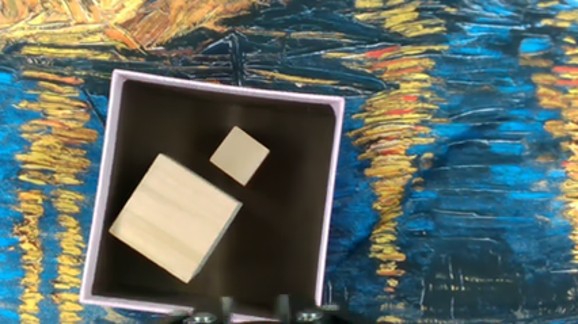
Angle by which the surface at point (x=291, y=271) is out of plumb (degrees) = 83
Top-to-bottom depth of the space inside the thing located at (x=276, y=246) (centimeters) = 6.1
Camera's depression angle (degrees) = 87
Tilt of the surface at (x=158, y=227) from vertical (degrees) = 89
